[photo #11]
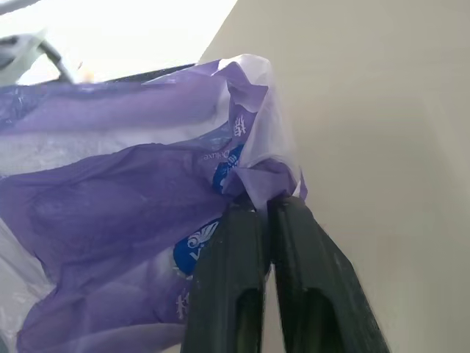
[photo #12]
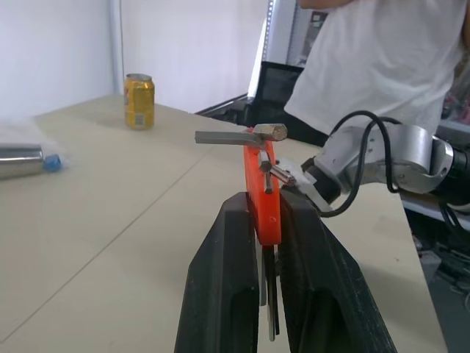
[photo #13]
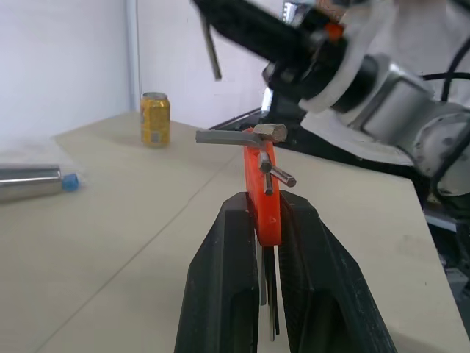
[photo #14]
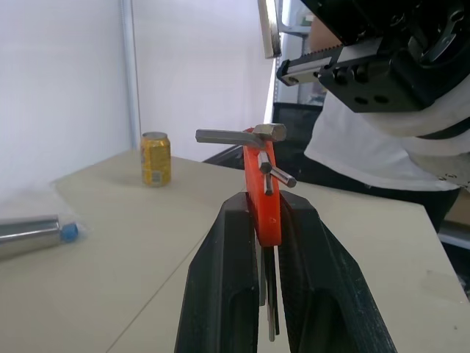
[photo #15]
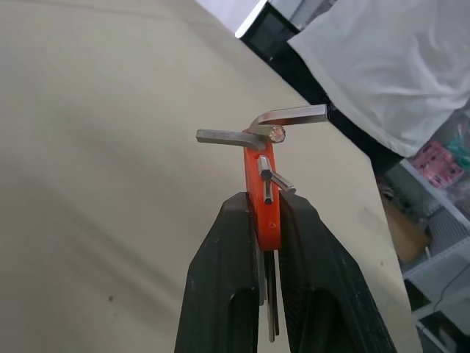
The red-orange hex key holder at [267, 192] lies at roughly 7.9 cm from the camera.
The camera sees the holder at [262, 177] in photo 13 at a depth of 7.9 cm.
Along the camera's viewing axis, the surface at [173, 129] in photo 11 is 12.5 cm out.
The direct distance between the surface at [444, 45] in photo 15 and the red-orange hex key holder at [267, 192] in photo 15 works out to 60.0 cm.
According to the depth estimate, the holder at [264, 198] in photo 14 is 7.8 cm from the camera.
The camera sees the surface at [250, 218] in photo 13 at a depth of 7.9 cm.
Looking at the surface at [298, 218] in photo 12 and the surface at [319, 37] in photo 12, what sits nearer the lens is the surface at [298, 218] in photo 12.
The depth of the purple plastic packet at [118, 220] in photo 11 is 10.8 cm.
